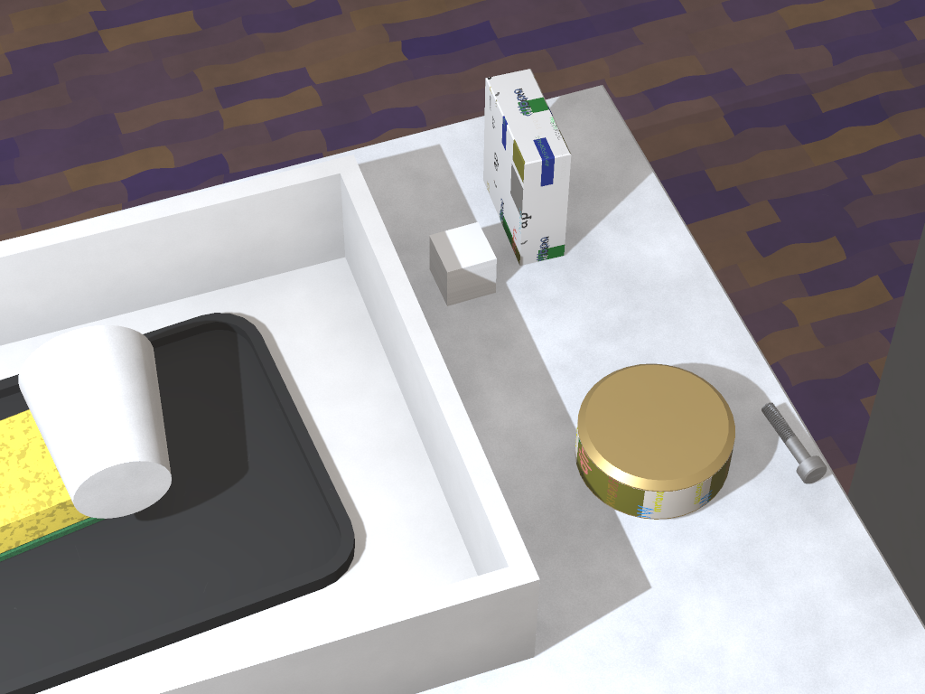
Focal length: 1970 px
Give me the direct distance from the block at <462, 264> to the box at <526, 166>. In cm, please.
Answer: 7.0 centimeters
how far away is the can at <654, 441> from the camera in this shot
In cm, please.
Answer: 104.9 centimeters
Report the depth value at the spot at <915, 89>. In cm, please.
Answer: 230.2 centimeters
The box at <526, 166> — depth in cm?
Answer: 110.5 centimeters
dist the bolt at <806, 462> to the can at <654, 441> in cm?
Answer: 8.7 centimeters
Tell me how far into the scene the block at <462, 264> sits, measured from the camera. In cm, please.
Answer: 113.2 centimeters
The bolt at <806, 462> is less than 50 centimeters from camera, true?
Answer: no
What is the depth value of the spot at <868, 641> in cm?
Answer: 101.4 centimeters
